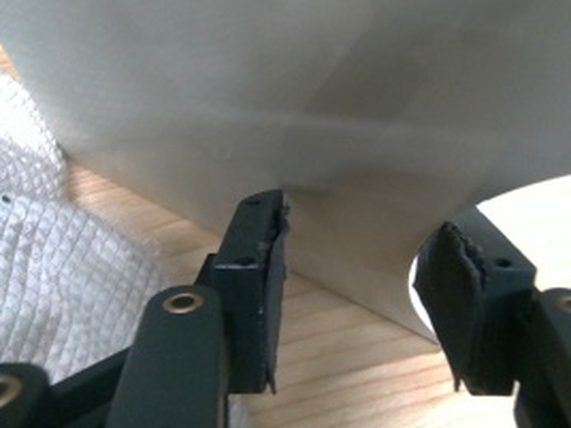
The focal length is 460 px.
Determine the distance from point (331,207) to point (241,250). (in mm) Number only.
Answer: 24
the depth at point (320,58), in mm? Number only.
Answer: 69
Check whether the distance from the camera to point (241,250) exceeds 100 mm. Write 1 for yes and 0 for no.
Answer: 0
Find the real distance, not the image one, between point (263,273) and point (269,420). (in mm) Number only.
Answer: 71
